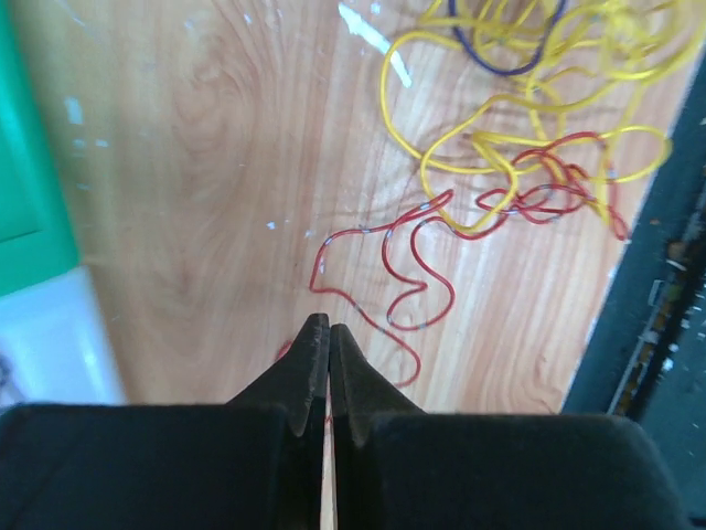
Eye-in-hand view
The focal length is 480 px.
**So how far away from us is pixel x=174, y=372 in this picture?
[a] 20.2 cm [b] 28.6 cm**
a

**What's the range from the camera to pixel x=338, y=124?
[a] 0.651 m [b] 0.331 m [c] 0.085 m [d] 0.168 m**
d

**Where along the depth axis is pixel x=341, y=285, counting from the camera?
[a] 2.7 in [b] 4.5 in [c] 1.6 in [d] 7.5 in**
d

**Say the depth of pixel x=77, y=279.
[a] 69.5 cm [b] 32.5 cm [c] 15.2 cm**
c

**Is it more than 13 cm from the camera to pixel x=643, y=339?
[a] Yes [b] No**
a

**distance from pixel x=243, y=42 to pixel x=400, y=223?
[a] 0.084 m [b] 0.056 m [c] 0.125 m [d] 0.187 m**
a

